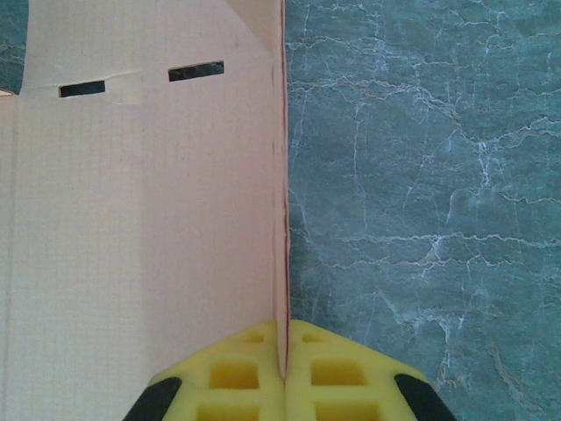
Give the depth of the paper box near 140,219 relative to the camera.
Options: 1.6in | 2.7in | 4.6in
4.6in
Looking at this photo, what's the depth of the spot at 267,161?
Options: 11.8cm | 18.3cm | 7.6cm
11.8cm
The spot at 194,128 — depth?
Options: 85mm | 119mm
119mm
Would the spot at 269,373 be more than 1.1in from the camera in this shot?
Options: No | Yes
Yes
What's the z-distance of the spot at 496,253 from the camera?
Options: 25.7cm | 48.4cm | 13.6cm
13.6cm
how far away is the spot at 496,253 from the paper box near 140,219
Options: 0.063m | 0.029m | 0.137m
0.137m
